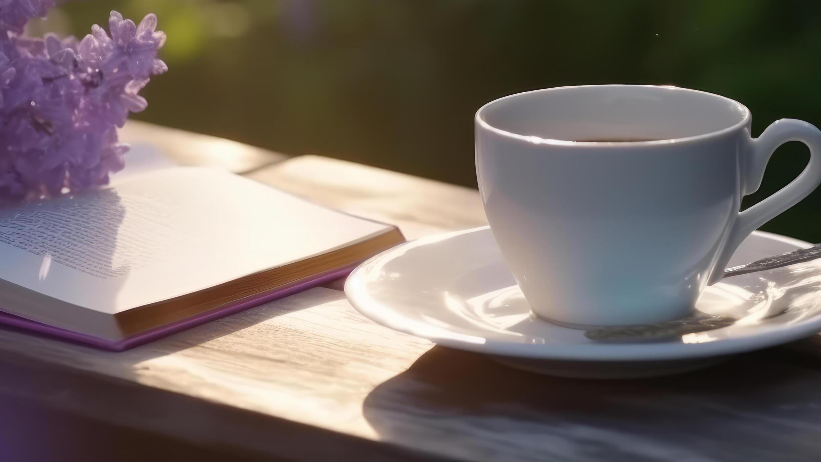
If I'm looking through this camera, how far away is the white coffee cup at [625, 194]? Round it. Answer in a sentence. Relative to the camera, the white coffee cup at [625, 194] sits at a depth of 50 cm.
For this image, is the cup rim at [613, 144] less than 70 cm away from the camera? yes
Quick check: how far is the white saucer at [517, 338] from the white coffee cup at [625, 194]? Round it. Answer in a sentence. As the crow flies, the white saucer at [517, 338] to the white coffee cup at [625, 194] is 5 cm.
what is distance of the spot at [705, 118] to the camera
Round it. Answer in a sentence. Relative to the camera, the spot at [705, 118] sits at a depth of 54 cm.
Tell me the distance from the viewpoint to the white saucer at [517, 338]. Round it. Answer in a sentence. The distance between the lens and the white saucer at [517, 338] is 51 cm.
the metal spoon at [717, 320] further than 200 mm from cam yes
